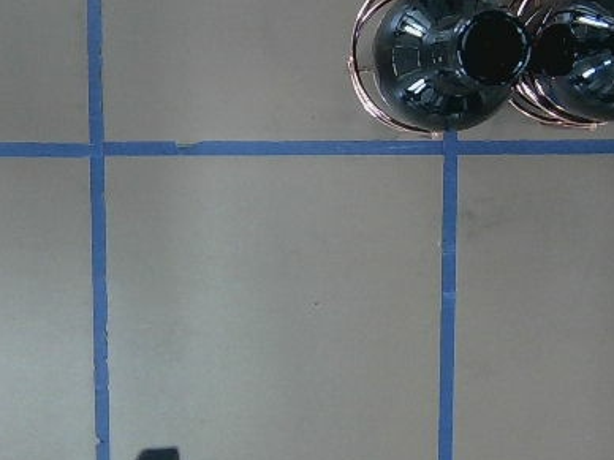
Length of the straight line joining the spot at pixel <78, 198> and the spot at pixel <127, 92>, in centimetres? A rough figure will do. about 8cm
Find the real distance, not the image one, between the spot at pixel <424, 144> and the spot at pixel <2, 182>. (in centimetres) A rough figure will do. about 29cm
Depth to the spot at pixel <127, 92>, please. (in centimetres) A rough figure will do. about 51cm
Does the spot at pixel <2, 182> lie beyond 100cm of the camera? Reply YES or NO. NO
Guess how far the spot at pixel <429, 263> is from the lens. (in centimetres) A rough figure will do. about 51cm
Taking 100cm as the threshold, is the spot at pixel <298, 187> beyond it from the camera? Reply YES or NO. NO
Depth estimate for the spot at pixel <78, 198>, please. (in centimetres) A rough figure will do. about 52cm
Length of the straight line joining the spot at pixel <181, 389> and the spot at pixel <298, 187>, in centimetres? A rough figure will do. about 17cm
